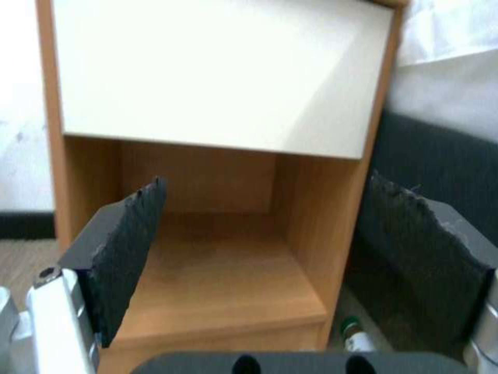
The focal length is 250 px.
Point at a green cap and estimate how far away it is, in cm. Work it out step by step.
Location: (351, 320)
Edges: (339, 331), (357, 318)
Size in pixels = √((357 − 339)² + (331 − 318)²) = 22 px
True size ≈ 4.2 cm
Depth = focal length × true size ÷ size in pixels = 250 × 4.2 ÷ 22 = 47.7 cm
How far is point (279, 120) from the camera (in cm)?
32.6
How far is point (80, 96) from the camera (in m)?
0.260
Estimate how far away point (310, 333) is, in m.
0.473
